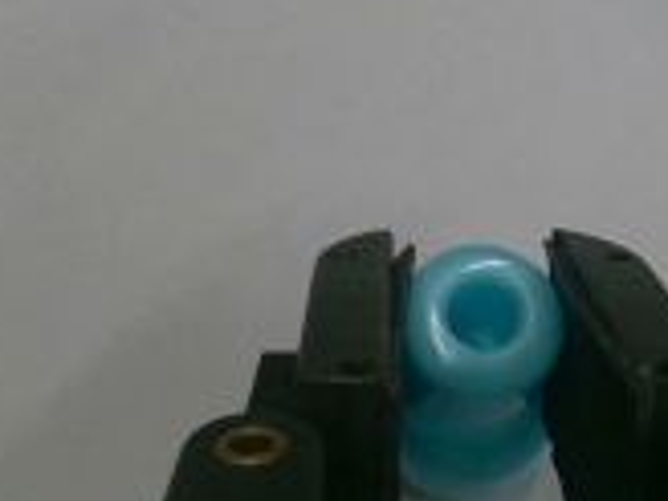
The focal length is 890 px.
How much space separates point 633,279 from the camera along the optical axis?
85 millimetres

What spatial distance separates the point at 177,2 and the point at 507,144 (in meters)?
0.063

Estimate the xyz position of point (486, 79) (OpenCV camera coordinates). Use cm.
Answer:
(2.7, -3.0, 15.5)

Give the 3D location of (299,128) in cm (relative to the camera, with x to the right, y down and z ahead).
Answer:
(-0.5, -2.0, 14.8)

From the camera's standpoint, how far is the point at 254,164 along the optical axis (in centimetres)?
14.4

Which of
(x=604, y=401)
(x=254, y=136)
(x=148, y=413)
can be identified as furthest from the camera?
(x=254, y=136)

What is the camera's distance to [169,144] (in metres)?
0.145

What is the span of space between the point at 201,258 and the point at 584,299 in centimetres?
6.9

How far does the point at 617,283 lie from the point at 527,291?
0.033ft

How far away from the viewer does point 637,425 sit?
68 mm

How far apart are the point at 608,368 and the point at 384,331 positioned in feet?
0.065

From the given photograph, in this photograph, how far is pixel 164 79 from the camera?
15.1 centimetres

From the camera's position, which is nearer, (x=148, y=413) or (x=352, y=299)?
(x=352, y=299)

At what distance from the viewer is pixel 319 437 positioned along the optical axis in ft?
0.224

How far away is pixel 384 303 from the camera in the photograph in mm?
85

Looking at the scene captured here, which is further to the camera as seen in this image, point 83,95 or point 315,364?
point 83,95

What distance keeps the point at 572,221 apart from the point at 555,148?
0.56 inches

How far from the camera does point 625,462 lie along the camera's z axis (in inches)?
2.79

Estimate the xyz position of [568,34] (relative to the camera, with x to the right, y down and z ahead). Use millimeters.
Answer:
(43, -40, 160)

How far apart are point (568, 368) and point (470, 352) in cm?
1.1

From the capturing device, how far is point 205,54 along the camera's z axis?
0.154m

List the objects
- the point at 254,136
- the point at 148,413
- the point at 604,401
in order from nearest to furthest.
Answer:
1. the point at 604,401
2. the point at 148,413
3. the point at 254,136
